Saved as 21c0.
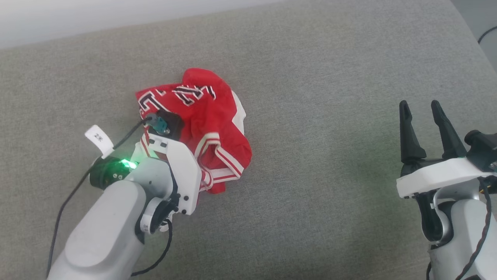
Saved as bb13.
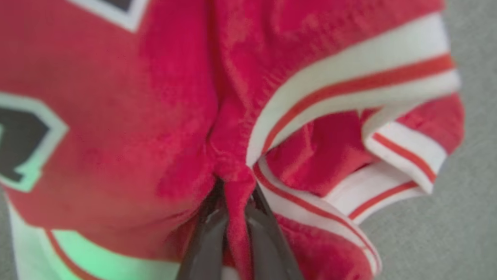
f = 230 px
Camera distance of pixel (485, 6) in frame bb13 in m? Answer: Roughly 0.16 meters from the viewpoint.
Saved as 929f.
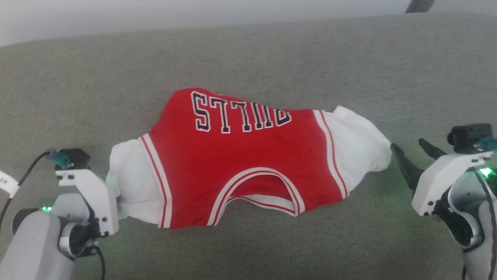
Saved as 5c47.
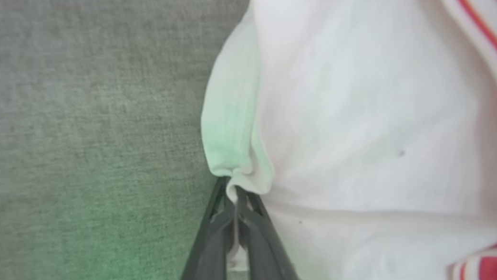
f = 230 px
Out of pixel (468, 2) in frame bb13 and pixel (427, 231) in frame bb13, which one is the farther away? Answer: I think pixel (468, 2) in frame bb13.
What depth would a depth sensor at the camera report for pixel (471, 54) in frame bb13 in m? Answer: Depth: 0.16 meters.
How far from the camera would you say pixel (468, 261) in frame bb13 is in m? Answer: 0.15 meters from the camera.
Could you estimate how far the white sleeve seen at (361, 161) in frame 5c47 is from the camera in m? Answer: Somewhere near 0.11 meters.
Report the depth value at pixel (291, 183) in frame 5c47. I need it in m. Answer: 0.10 meters.
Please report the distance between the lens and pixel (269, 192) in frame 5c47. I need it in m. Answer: Close to 0.10 meters.
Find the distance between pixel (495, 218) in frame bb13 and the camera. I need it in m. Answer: 0.15 meters.
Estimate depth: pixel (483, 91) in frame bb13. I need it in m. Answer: 0.16 meters or so.
